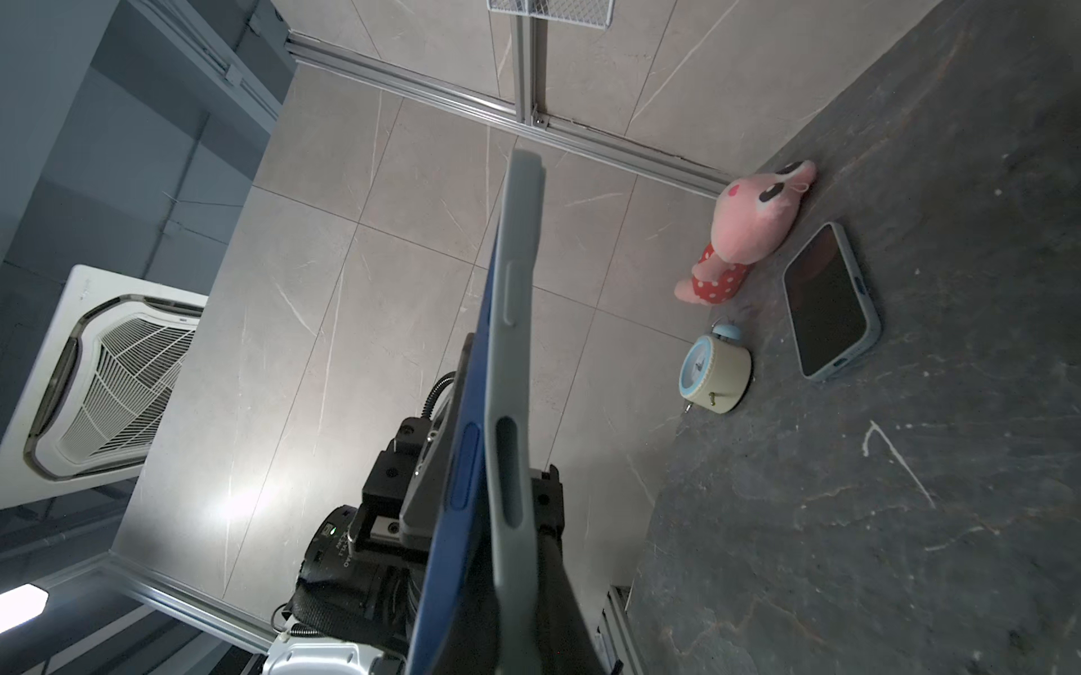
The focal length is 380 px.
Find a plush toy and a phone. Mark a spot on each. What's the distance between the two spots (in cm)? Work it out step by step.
Plush toy: at (756, 209), depth ~ 44.5 cm
Phone: at (831, 310), depth ~ 34.4 cm
Gap across the image ~ 11.9 cm
Depth gap = 44.5 - 34.4 = 10.1 cm
Straight-line distance = sqrt(gap across the image**2 + depth gap**2) = sqrt(11.9**2 + 10.1**2) = 15.6 cm
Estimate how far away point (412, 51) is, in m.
0.70
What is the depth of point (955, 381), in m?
0.23
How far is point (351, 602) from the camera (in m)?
0.22
